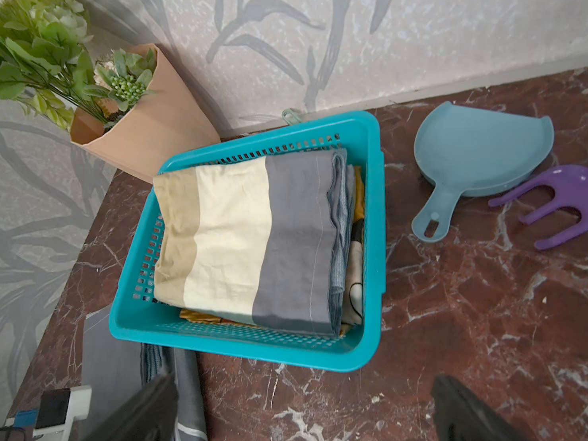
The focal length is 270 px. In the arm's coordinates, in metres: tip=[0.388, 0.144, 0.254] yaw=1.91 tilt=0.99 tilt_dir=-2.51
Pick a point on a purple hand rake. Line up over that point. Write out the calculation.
Purple hand rake: pixel (573, 198)
Where the gripper would land: (395, 379)
Gap right in the picture ≈ 0.207 m
Gap up in the picture ≈ 0.161 m
Picture right, in the arm's axes = (cos(yaw), sin(yaw)) = (cos(1.91), sin(1.91)) = (-0.333, 0.943)
Picture up, in the arm's axes = (-sin(yaw), cos(yaw)) = (-0.943, -0.333)
Move = gap right × picture right + gap up × picture up = 0.207 × (-0.333, 0.943) + 0.161 × (-0.943, -0.333) = (-0.221, 0.142) m
Target = tip + move = (0.388, 0.144) + (-0.221, 0.142) = (0.167, 0.286) m
Distance to move = √((-0.221)² + 0.142²) = 0.263 m
Already lined up (within 0.02 m)? 0.263 ≥ 0.02, so no
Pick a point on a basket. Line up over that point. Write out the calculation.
Basket: pixel (244, 352)
Where the gripper would land: (395, 379)
Gap right in the picture ≈ -0.127 m
Gap up in the picture ≈ 0.022 m
Picture right, in the arm's axes = (cos(yaw), sin(yaw)) = (cos(1.91), sin(1.91)) = (-0.333, 0.943)
Picture up, in the arm's axes = (-sin(yaw), cos(yaw)) = (-0.943, -0.333)
Move = gap right × picture right + gap up × picture up = -0.127 × (-0.333, 0.943) + 0.022 × (-0.943, -0.333) = (0.022, -0.127) m
Target = tip + move = (0.388, 0.144) + (0.022, -0.127) = (0.410, 0.017) m
Distance to move = √(0.022² + (-0.127)²) = 0.129 m
Already lined up (within 0.02 m)? 0.129 ≥ 0.02, so no
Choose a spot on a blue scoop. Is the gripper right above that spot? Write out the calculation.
Blue scoop: pixel (479, 154)
Where the gripper would land: (395, 379)
Gap right in the picture ≈ 0.140 m
Gap up in the picture ≈ 0.243 m
Picture right, in the arm's axes = (cos(yaw), sin(yaw)) = (cos(1.91), sin(1.91)) = (-0.333, 0.943)
Picture up, in the arm's axes = (-sin(yaw), cos(yaw)) = (-0.943, -0.333)
Move = gap right × picture right + gap up × picture up = 0.140 × (-0.333, 0.943) + 0.243 × (-0.943, -0.333) = (-0.276, 0.051) m
Target = tip + move = (0.388, 0.144) + (-0.276, 0.051) = (0.112, 0.195) m
Distance to move = √((-0.276)² + 0.051²) = 0.281 m
Lined up (within 0.02 m)? 0.281 ≥ 0.02, so no
